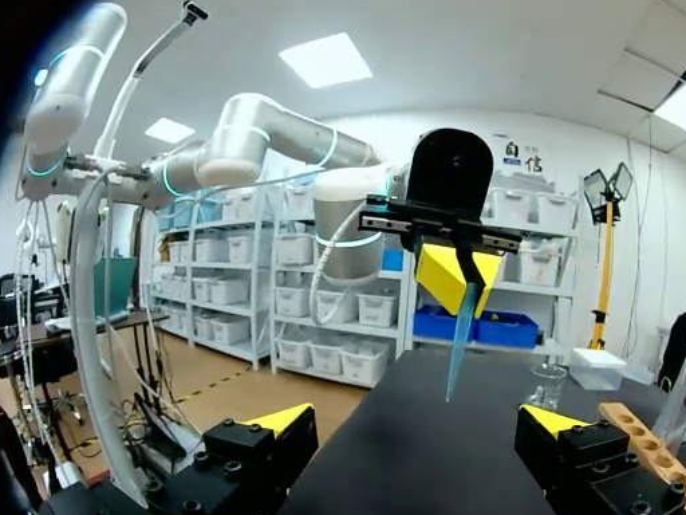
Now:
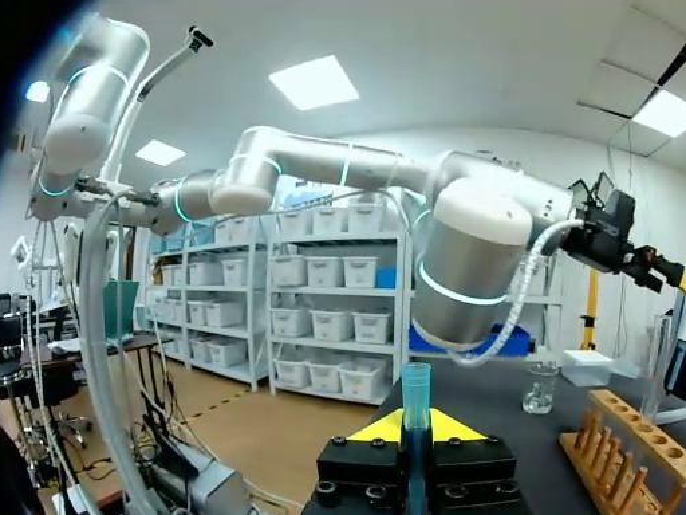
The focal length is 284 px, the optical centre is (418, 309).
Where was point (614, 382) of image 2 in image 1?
[625, 388]
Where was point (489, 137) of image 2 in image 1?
[506, 121]
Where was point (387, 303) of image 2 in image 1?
[393, 286]
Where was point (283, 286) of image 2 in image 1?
[288, 264]
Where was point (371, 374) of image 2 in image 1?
[373, 358]
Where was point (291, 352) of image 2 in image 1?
[294, 331]
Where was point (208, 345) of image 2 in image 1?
[211, 322]
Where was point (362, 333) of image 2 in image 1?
[366, 315]
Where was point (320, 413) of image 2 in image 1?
[321, 395]
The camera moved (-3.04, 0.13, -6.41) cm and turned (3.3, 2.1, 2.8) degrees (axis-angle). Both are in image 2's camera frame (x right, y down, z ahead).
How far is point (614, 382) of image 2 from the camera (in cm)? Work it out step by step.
Match in image 1: (625, 388)
Lens distortion: too large to triangulate
Depth ≈ 59.2 cm
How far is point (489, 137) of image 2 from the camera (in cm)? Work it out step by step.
Match in image 1: (506, 121)
Lens distortion: too large to triangulate
Depth ≈ 232.1 cm
